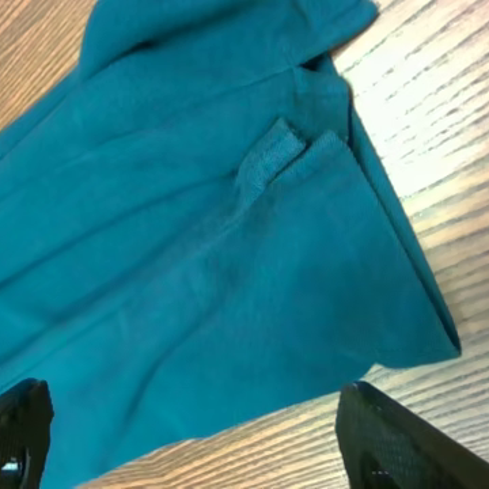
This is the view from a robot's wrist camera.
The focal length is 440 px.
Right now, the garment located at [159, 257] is 6.4 inches from the gripper tips.
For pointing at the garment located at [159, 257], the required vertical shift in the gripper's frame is down.
